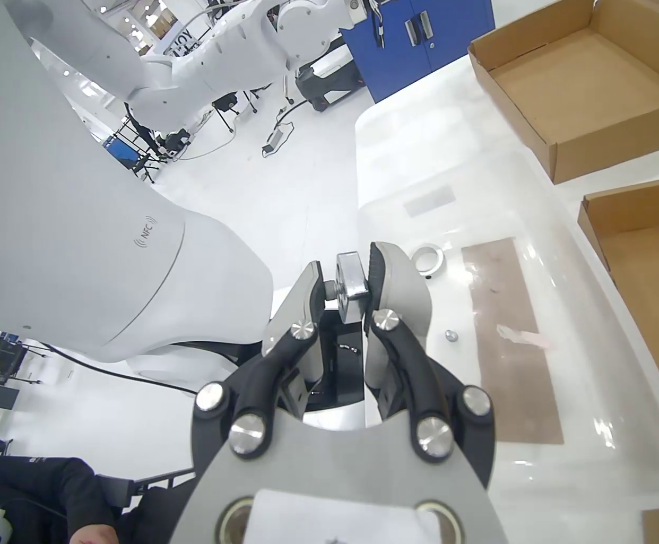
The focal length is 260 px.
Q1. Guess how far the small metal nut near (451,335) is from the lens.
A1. 0.285 metres

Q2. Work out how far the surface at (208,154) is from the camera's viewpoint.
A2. 3.069 metres

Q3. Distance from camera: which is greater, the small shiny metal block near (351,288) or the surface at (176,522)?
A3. The surface at (176,522)

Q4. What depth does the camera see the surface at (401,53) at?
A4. 1.041 metres

